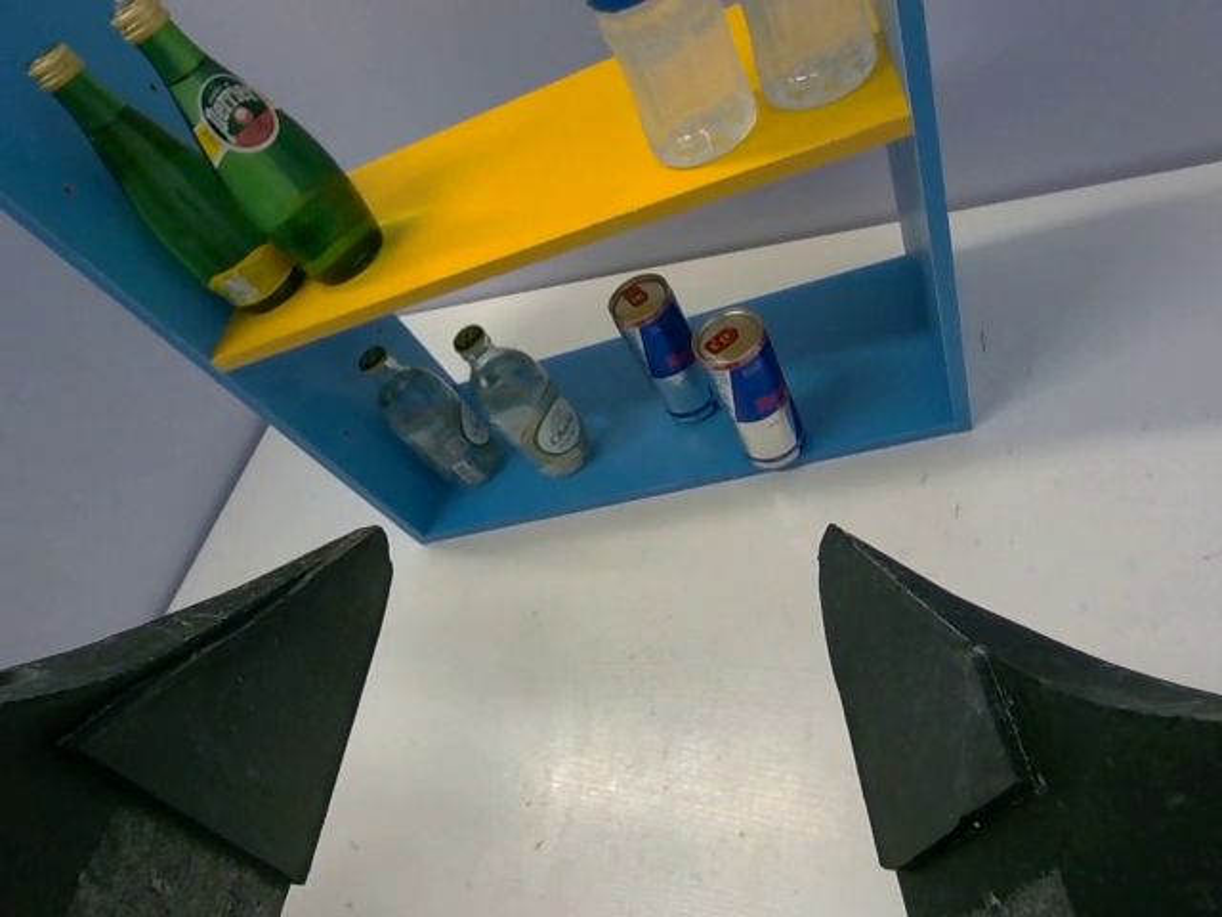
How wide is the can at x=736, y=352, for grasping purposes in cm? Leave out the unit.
4.6

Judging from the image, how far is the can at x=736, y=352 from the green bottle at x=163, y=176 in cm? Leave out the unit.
38.7

